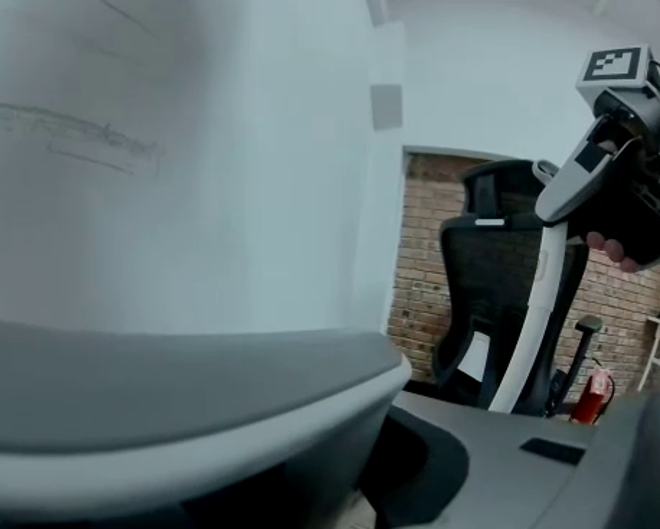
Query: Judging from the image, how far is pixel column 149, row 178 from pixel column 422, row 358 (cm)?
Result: 144.8
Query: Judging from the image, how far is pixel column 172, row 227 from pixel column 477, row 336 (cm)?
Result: 83.7
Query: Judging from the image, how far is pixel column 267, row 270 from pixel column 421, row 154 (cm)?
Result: 122.3
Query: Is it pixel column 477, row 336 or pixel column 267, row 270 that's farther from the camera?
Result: pixel column 477, row 336
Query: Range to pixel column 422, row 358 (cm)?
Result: 121.8
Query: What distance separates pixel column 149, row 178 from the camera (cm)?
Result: 15.0
